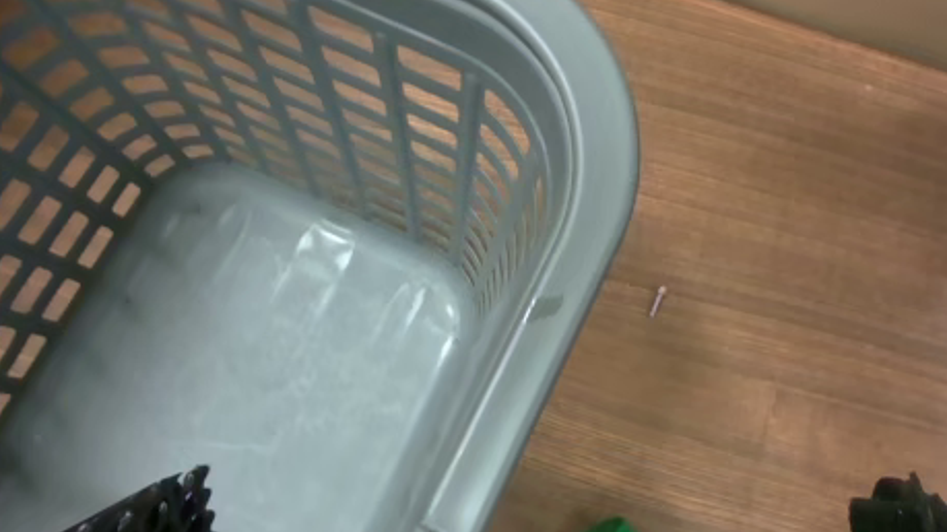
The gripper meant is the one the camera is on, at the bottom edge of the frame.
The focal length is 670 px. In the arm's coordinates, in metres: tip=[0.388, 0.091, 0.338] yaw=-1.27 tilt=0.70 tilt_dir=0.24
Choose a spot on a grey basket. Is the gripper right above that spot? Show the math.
Grey basket: at (128, 54)
Spot straight below the gripper: (511, 488)
Gap right in the picture ≈ -0.191 m
Gap up in the picture ≈ 0.197 m
Picture right, in the arm's axes = (cos(yaw), sin(yaw)) = (cos(-1.27), sin(-1.27)) = (0.296, -0.955)
Picture up, in the arm's axes = (-sin(yaw), cos(yaw)) = (0.955, 0.296)
Move = gap right * picture right + gap up * picture up = -0.191 * (0.296, -0.955) + 0.197 * (0.955, 0.296) = (0.132, 0.241) m
Goal = tip + move = (0.388, 0.091) + (0.132, 0.241) = (0.520, 0.332) m
Length of the move = sqrt(0.132^2 + 0.241^2) = 0.275 m
Lined up (within 0.02 m)? 0.275 >= 0.02, so no
